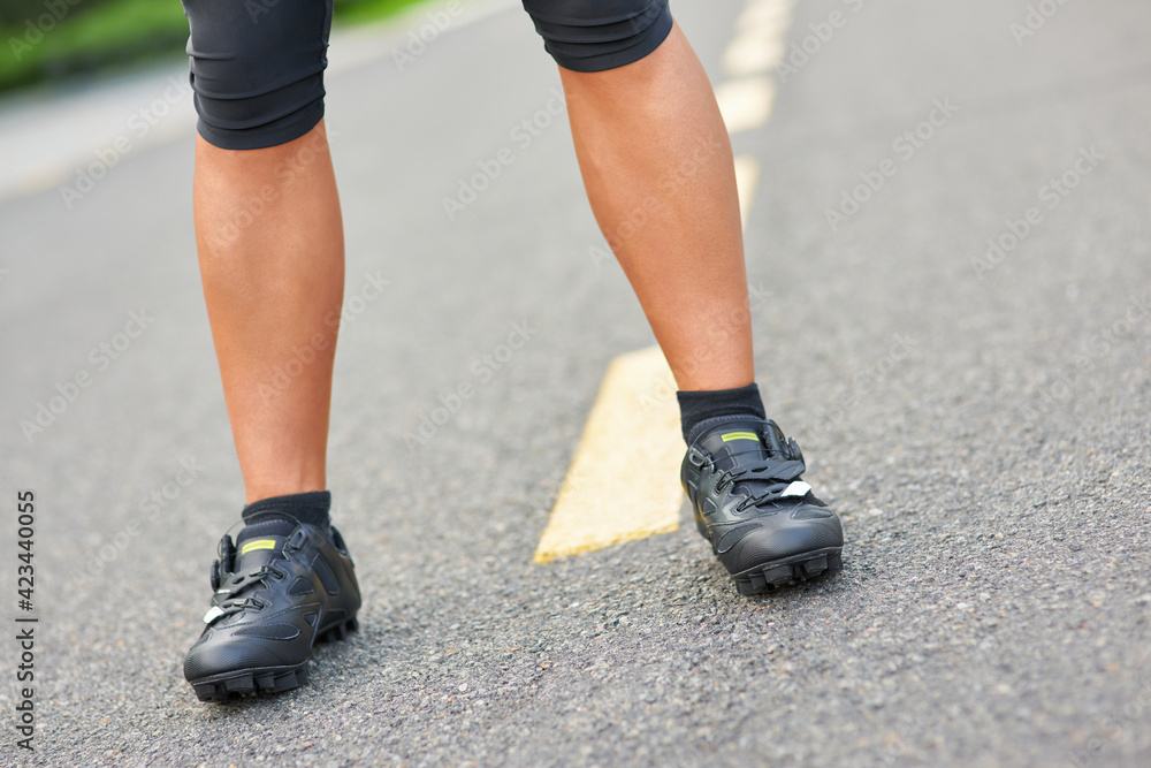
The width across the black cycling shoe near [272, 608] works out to 0.1 m.
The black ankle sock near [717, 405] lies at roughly 1.2 m from the camera.
